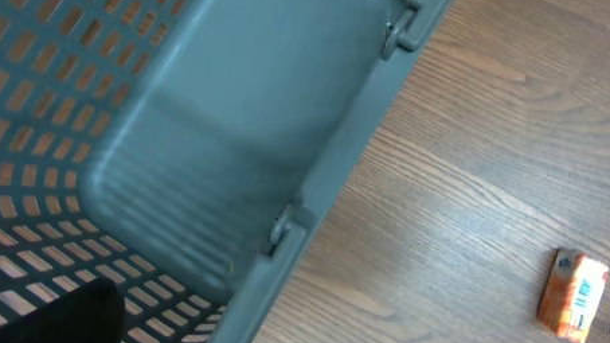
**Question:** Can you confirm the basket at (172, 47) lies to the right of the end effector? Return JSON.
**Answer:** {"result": false}

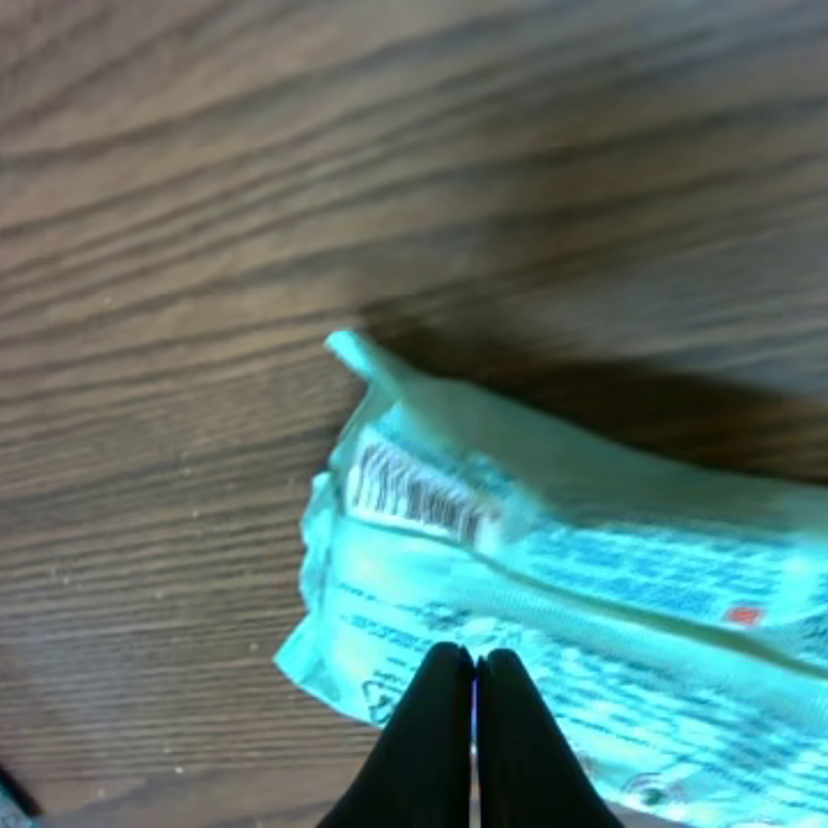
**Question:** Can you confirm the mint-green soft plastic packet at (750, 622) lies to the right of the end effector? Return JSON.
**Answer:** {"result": true}

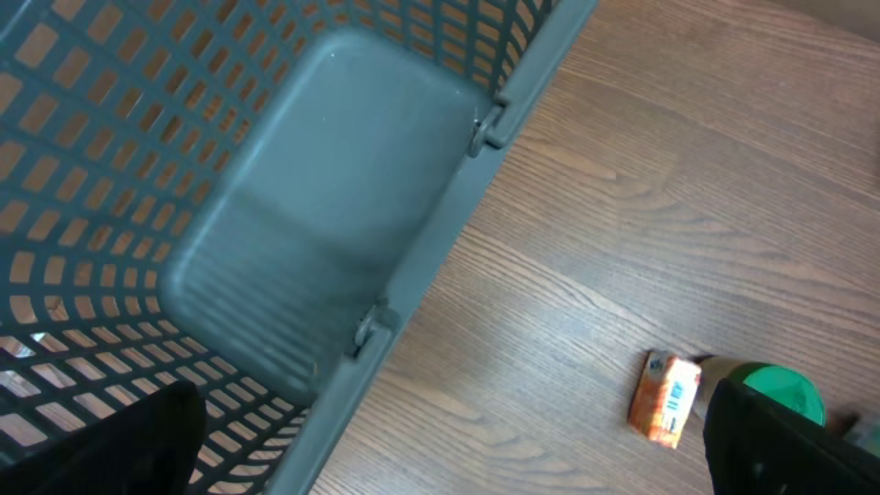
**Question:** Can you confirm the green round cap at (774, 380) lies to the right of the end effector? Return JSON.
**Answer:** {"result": true}

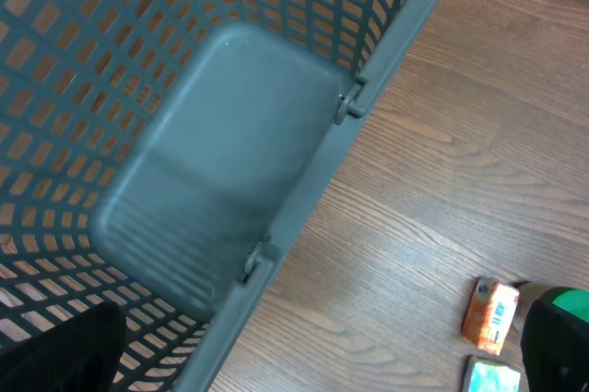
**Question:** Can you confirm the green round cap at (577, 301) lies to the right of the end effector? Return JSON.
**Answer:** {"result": true}

